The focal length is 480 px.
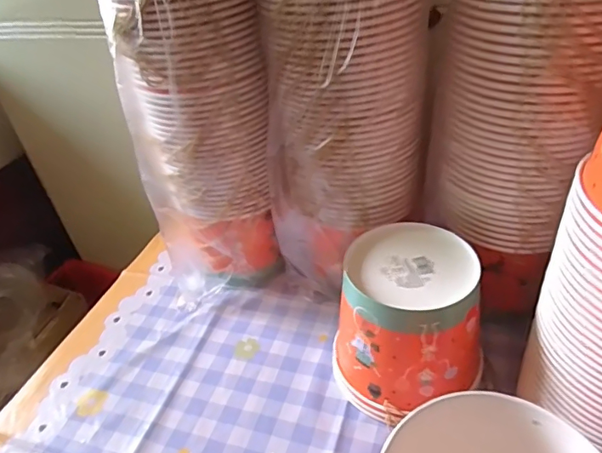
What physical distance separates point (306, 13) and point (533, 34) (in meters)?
0.19

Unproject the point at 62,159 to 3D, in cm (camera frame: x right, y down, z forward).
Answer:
(-52.4, -14.7, 106.5)

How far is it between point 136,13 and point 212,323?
0.39m

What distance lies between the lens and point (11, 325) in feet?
3.02

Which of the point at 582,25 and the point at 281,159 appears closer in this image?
the point at 582,25

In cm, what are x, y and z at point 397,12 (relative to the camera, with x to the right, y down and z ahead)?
(8.7, -19.3, 43.8)

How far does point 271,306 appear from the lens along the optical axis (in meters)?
0.68

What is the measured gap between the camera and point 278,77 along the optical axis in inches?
20.09

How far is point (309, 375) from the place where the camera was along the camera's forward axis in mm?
578

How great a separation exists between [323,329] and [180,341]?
0.19 m

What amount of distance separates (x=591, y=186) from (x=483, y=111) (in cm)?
14.0

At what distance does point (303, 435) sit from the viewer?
0.52 m

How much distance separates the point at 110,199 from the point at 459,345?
92.8cm

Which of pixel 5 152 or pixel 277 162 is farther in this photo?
pixel 5 152

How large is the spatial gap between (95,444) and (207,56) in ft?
1.43

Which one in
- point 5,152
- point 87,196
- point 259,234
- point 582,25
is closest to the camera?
point 582,25

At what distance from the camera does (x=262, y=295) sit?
69.7cm

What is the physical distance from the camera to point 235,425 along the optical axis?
535 millimetres

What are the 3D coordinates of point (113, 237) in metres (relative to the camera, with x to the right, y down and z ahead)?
(-0.454, 0.028, 1.174)

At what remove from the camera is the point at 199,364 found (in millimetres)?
608

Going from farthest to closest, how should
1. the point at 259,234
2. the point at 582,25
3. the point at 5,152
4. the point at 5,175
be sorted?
the point at 5,152 → the point at 5,175 → the point at 259,234 → the point at 582,25

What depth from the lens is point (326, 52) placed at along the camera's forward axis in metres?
0.45

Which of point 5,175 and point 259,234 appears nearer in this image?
point 259,234
